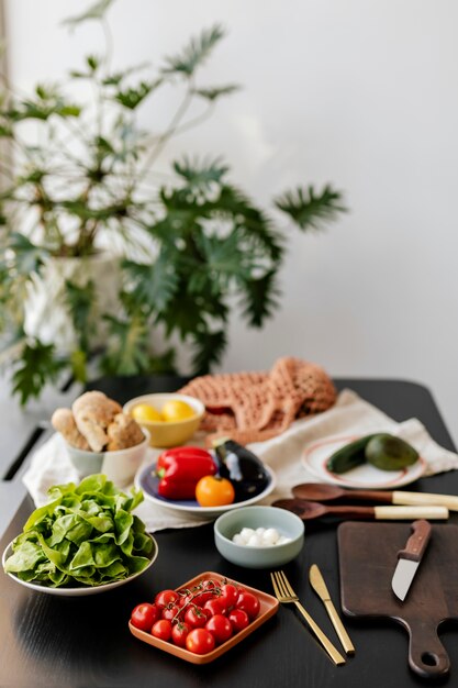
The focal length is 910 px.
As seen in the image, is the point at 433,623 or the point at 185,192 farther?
the point at 185,192

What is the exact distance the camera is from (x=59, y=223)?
9.54ft

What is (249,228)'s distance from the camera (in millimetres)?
2396

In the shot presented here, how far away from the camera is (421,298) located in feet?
9.32

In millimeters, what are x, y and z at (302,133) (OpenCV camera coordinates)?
(224, -641, 2773)

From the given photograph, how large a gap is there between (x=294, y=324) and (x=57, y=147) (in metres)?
0.94

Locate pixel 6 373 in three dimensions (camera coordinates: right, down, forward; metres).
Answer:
(-0.61, 0.08, 2.48)

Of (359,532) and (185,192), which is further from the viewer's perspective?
(185,192)

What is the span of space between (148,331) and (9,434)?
93cm

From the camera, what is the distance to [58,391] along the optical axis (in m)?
2.27

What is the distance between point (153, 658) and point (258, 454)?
61cm

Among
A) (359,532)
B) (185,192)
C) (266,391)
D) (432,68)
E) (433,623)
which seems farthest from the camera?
(432,68)

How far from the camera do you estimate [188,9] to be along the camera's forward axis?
274 centimetres

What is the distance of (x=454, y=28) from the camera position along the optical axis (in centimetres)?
264

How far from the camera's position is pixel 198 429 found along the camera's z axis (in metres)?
1.73

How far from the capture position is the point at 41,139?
2904mm

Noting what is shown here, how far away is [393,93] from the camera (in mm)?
2711

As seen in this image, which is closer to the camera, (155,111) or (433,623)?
(433,623)

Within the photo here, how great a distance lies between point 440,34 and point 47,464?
182 cm

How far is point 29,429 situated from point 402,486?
2.82ft

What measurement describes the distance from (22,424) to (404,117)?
1483 mm

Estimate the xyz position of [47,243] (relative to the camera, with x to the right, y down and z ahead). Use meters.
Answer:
(-0.50, -0.28, 2.53)

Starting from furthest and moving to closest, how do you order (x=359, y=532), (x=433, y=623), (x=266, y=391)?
1. (x=266, y=391)
2. (x=359, y=532)
3. (x=433, y=623)
